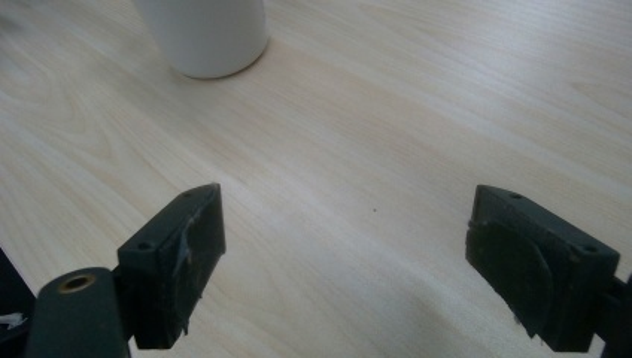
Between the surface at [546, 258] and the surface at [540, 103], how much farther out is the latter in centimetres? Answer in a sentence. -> Taking the surface at [546, 258] as the reference, the surface at [540, 103] is farther away by 10.7 centimetres.
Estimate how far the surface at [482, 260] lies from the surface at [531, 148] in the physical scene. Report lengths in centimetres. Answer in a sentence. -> Measured in 3D, the distance from the surface at [531, 148] to the surface at [482, 260] is 10.2 centimetres.
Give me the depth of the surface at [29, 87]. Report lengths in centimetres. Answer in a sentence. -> The distance from the camera to the surface at [29, 87] is 21.6 centimetres.
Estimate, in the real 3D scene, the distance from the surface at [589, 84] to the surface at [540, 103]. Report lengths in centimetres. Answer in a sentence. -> The actual distance between the surface at [589, 84] and the surface at [540, 103] is close to 3.3 centimetres.
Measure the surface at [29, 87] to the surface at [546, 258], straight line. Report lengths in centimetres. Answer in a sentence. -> The straight-line distance between the surface at [29, 87] and the surface at [546, 258] is 29.4 centimetres.
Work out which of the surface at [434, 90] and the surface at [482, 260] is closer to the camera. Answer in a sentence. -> Looking at the surface at [434, 90] and the surface at [482, 260], the camera sits closer to the surface at [482, 260].
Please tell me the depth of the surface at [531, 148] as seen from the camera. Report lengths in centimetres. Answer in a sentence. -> Along the camera's viewing axis, the surface at [531, 148] is 16.2 centimetres out.
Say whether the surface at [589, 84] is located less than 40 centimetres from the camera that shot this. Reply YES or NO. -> YES
